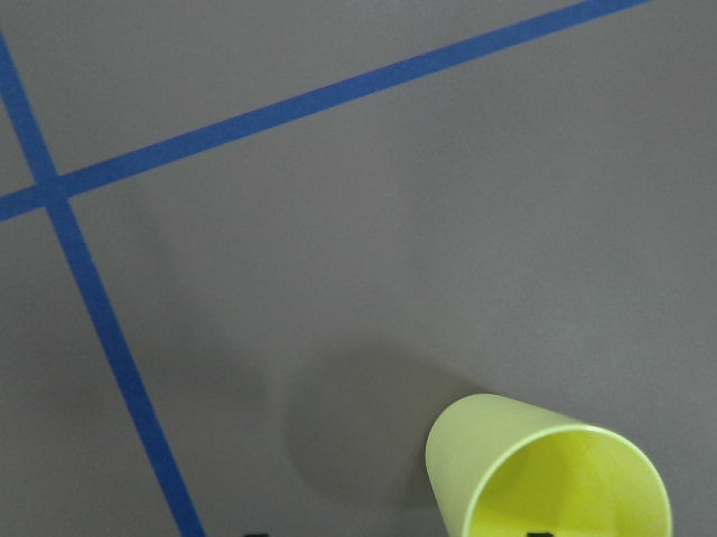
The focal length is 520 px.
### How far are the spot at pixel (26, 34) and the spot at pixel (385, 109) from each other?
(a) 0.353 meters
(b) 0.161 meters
b

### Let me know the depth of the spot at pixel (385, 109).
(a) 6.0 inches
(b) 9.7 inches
b

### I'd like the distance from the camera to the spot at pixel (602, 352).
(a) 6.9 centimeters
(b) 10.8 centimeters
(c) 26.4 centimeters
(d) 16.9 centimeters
c

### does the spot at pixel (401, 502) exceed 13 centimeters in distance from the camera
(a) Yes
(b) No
a

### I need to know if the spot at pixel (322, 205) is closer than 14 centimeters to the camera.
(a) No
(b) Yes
a

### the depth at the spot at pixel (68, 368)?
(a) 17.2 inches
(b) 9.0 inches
b

